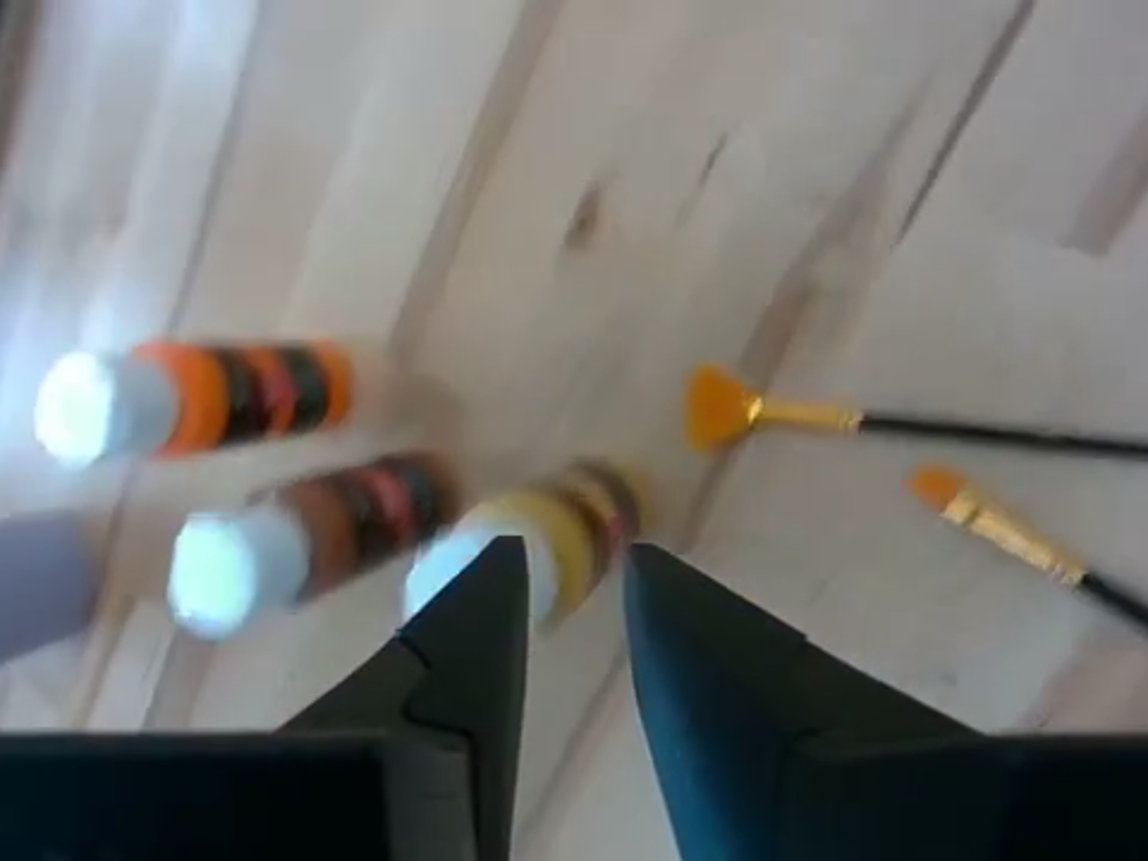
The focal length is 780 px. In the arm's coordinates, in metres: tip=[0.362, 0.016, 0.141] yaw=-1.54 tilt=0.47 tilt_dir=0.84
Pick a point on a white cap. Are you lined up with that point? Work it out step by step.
White cap: pixel (240, 570)
Where the gripper would land: (691, 486)
Error right in the image: about -0.090 m
Error up in the image: about -0.013 m
Image right, in the arm's axes = (cos(yaw), sin(yaw)) = (cos(-1.54), sin(-1.54)) = (0.031, -1.000)
Image up, in the arm's axes = (-sin(yaw), cos(yaw)) = (1.000, 0.031)
Move = error right * image right + error up * image up = -0.090 * (0.031, -1.000) + (-0.013) * (1.000, 0.031) = (-0.016, 0.090) m
New position = tip + move = (0.362, 0.016) + (-0.016, 0.090) = (0.346, 0.106) m
Length of the move = sqrt((-0.016)^2 + 0.090^2) = 0.091 m
Lined up (within 0.02 m)? 0.091 >= 0.02, so no
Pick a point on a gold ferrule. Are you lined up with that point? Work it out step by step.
Gold ferrule: pixel (972, 510)
Where the gripper would land: (691, 486)
Error right in the image: about 0.075 m
Error up in the image: about -0.004 m
Image right, in the arm's axes = (cos(yaw), sin(yaw)) = (cos(-1.54), sin(-1.54)) = (0.031, -1.000)
Image up, in the arm's axes = (-sin(yaw), cos(yaw)) = (1.000, 0.031)
Move = error right * image right + error up * image up = 0.075 * (0.031, -1.000) + (-0.004) * (1.000, 0.031) = (-0.002, -0.075) m
New position = tip + move = (0.362, 0.016) + (-0.002, -0.075) = (0.360, -0.059) m
Length of the move = sqrt((-0.002)^2 + (-0.075)^2) = 0.075 m
Lined up (within 0.02 m)? 0.075 >= 0.02, so no
